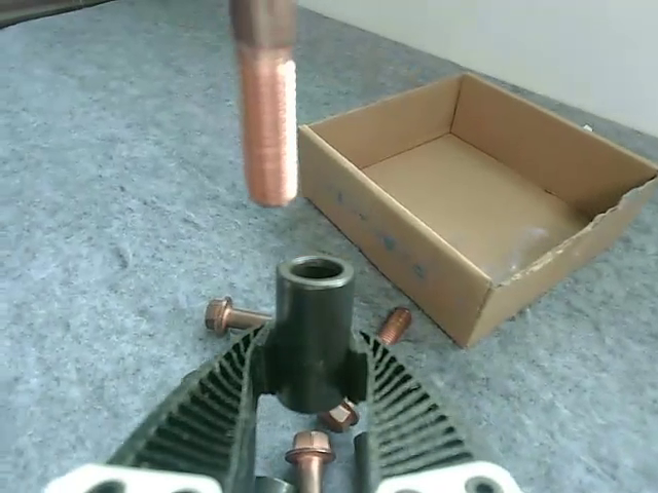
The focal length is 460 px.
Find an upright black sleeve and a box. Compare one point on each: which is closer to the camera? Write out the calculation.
Upright black sleeve: at (314, 319), depth ≈ 10.4 cm
Box: at (483, 196), depth ≈ 31.9 cm
Depths: 10.4 < 31.9
Answer: upright black sleeve
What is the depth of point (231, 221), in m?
0.30
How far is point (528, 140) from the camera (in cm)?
32.1
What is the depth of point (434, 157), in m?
0.35
